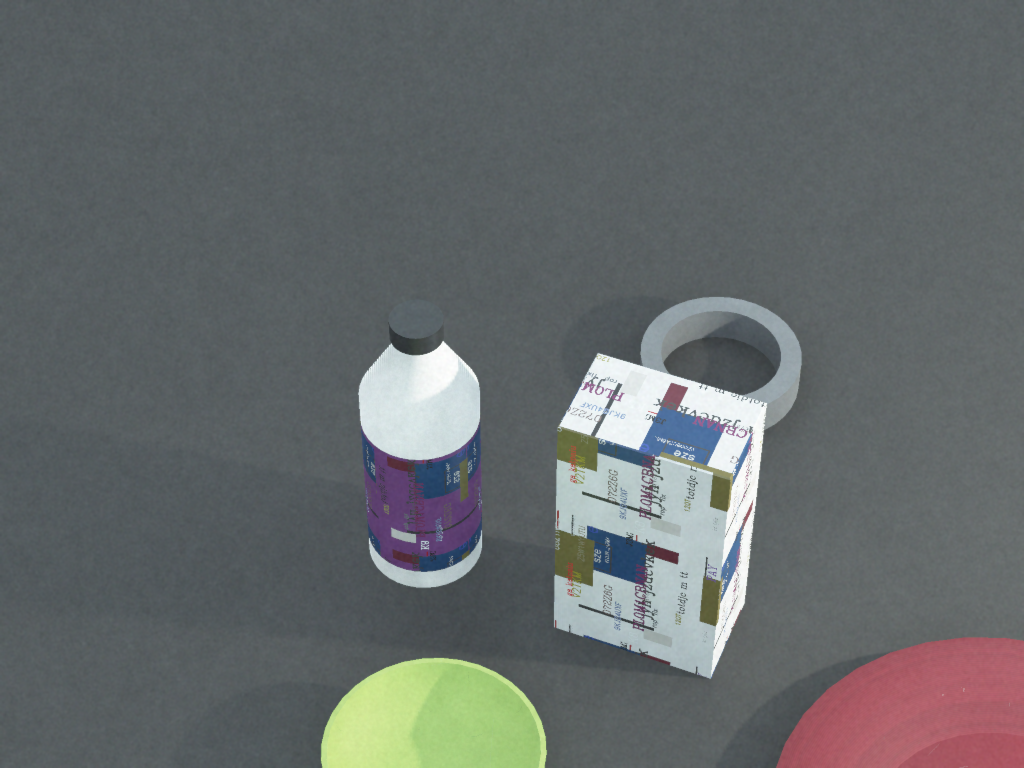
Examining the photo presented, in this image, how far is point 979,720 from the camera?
1343 millimetres

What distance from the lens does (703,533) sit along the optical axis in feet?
4.206

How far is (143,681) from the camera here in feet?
4.494

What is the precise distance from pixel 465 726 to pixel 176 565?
21.2cm

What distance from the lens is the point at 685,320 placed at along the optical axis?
5.046 feet

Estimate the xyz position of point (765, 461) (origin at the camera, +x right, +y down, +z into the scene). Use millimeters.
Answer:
(157, 48, 1484)

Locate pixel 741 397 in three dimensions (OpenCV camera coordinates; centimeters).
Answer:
(12.3, 0.7, 128.3)

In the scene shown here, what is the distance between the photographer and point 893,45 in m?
1.764

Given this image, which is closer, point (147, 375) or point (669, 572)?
point (669, 572)

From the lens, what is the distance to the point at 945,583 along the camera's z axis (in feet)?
4.652

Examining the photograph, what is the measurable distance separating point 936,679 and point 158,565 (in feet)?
1.513

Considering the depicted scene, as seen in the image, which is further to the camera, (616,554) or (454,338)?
(454,338)

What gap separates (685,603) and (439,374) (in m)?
0.187

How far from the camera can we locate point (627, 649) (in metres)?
1.382

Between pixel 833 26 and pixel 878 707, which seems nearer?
pixel 878 707

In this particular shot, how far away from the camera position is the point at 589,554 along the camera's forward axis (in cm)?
133.4

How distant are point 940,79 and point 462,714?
2.165 feet
